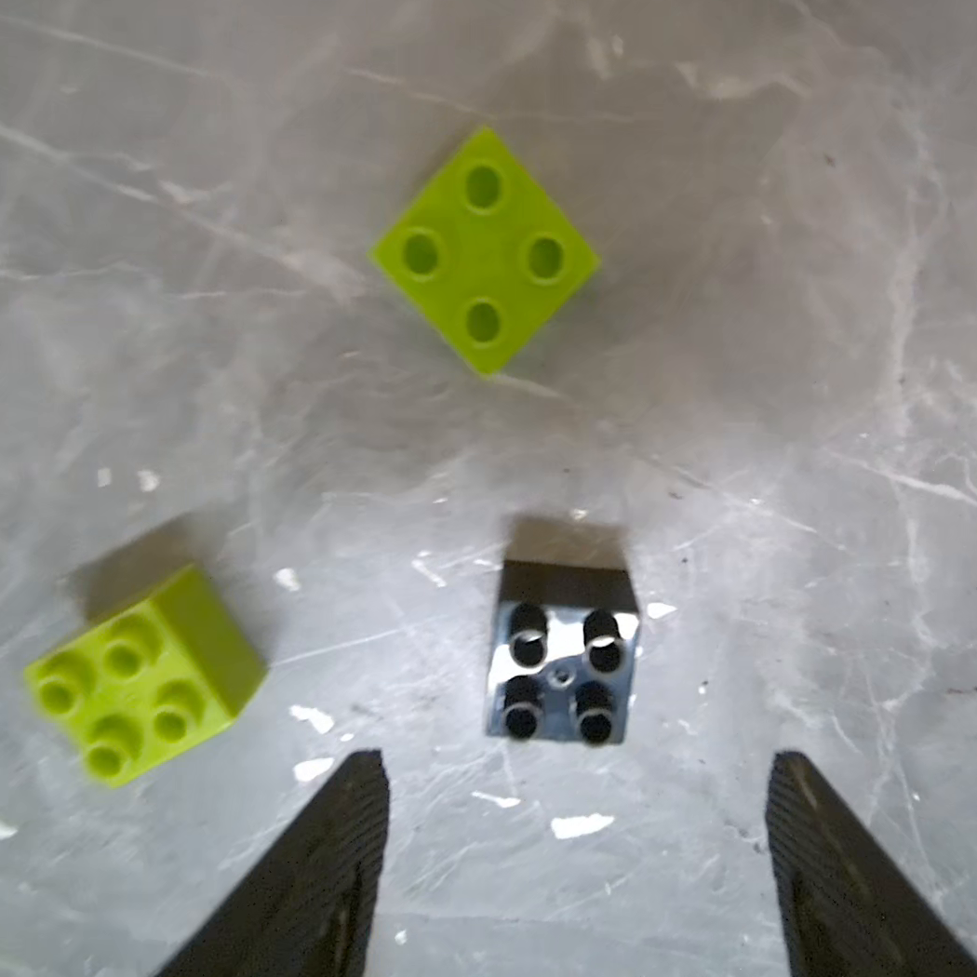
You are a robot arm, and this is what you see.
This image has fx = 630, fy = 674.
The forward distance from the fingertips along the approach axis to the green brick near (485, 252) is 2 in.
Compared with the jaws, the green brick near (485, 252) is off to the left.
